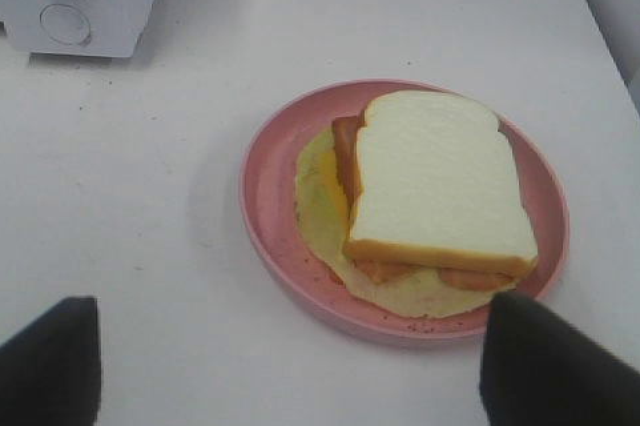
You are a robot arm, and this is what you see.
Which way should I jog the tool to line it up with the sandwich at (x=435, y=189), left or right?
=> Right
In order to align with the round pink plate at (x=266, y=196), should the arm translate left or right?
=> Left
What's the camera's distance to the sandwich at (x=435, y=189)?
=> ~39.4 centimeters
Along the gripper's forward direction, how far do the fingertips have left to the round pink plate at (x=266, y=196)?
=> ~30.3 centimeters
